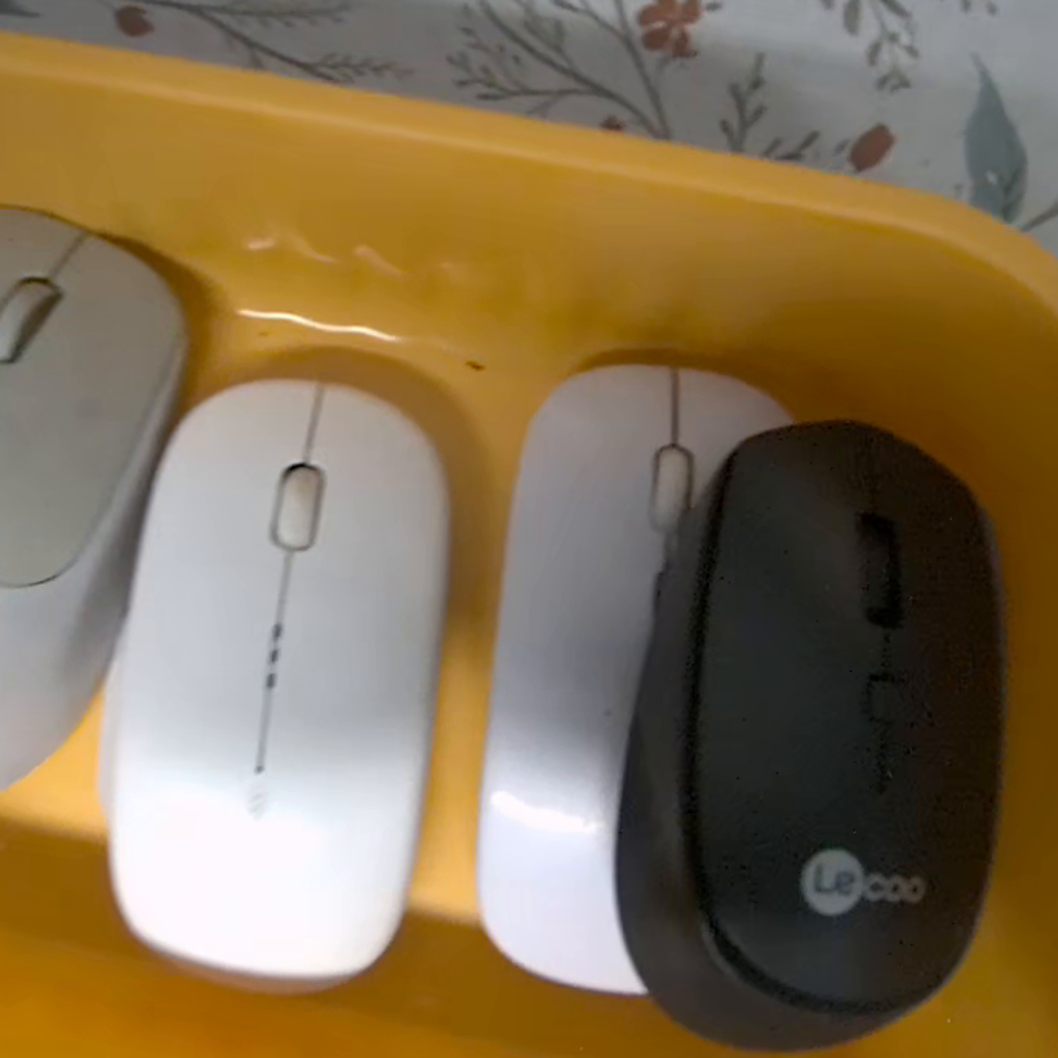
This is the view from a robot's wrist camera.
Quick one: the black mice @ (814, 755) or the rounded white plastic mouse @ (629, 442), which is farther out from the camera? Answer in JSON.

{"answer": "rounded white plastic mouse"}

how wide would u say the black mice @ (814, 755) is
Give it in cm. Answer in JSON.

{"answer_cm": 5.9}

